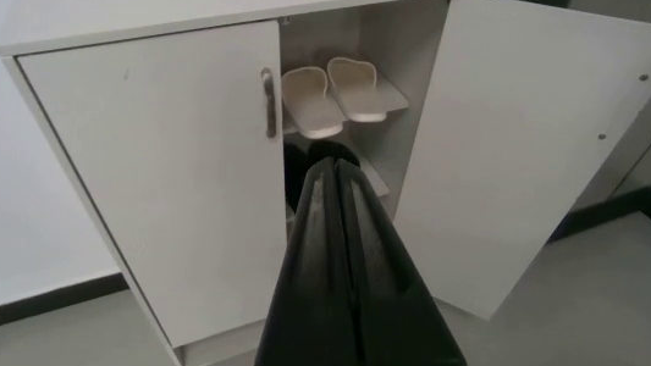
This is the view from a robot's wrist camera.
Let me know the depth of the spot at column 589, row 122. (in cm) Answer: 50.4
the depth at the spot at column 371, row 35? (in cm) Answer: 71.1
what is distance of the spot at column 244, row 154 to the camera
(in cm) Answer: 48.6
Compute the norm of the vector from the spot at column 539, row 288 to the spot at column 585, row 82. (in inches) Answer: 29.4
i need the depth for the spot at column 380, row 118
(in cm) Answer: 58.9
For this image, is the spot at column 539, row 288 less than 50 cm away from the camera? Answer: Nope
